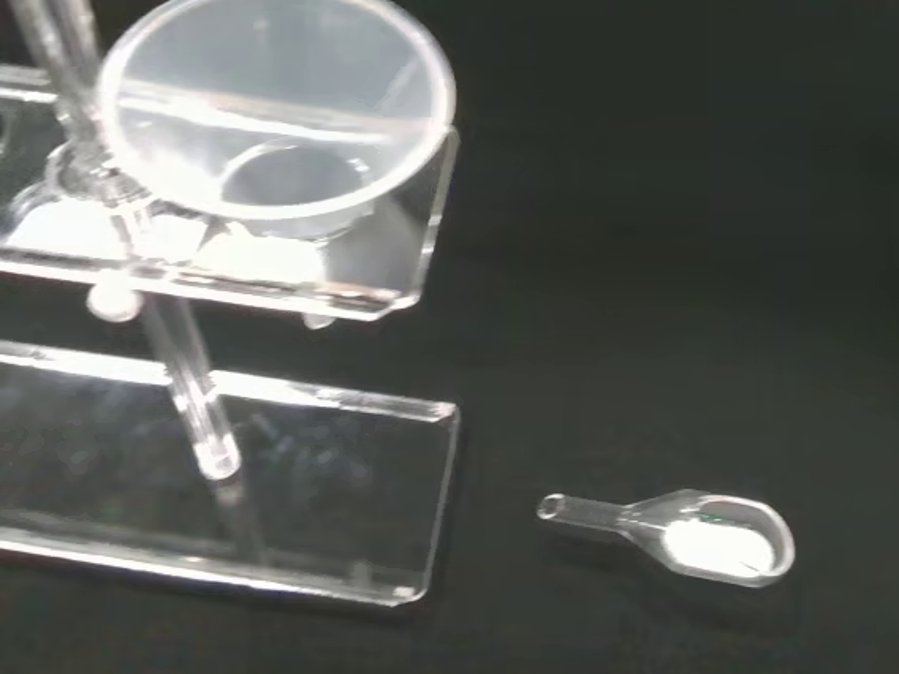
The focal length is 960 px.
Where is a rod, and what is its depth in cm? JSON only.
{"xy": [64, 26], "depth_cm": 25.2}
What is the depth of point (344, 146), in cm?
28.3
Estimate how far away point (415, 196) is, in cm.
28.5
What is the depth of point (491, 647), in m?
0.386
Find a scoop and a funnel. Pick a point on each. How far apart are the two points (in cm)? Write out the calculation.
Scoop: pixel (697, 535), depth ≈ 41.4 cm
Funnel: pixel (277, 105), depth ≈ 29.0 cm
Difference in the image plane ≈ 21.8 cm
Depth difference = 41.4 − 29.0 = 12.4 cm
Straight-line distance = √(difference in the image plane² + depth difference²) = √(21.8² + 12.4²) = 25.1 cm
